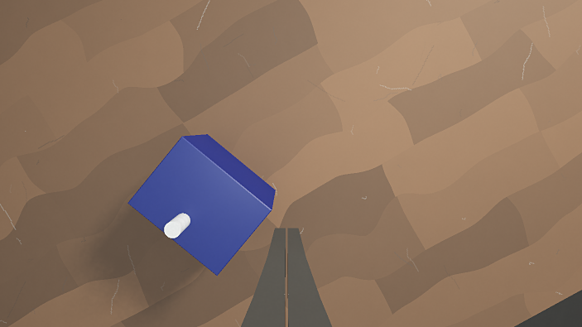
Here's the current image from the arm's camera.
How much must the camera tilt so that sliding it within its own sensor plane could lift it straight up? 83°
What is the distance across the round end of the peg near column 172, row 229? 0.8 cm
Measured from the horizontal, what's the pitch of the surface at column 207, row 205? 0°
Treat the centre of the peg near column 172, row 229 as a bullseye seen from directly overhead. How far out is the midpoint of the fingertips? 5.8 cm
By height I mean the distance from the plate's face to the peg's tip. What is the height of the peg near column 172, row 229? 1.4 cm
